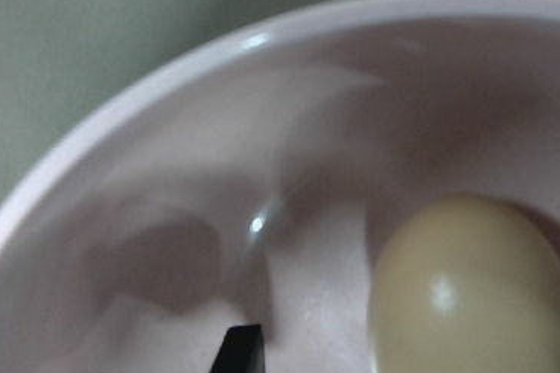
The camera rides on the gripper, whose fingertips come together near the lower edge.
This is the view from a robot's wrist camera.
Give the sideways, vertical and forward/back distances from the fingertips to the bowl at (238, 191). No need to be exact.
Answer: 41 mm to the left, 39 mm up, 5 mm back
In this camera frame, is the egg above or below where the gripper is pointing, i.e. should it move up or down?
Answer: up
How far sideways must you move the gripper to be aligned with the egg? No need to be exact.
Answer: 7 mm to the right
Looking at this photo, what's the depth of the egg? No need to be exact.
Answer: 131 mm
